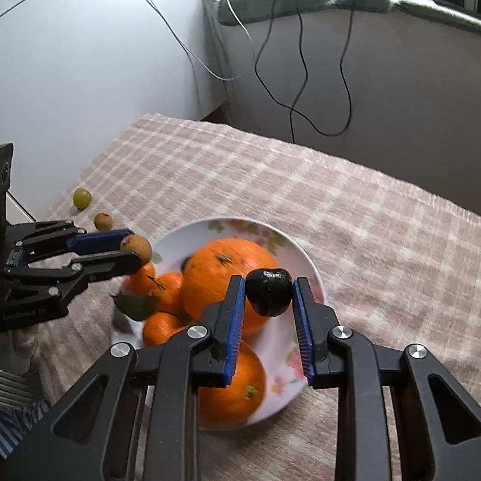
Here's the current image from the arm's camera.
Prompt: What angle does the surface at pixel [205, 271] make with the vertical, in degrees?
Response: 80 degrees.

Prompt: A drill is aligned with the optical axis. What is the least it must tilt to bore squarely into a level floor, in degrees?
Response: 35 degrees.

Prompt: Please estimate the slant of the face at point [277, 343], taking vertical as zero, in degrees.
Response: 60 degrees.

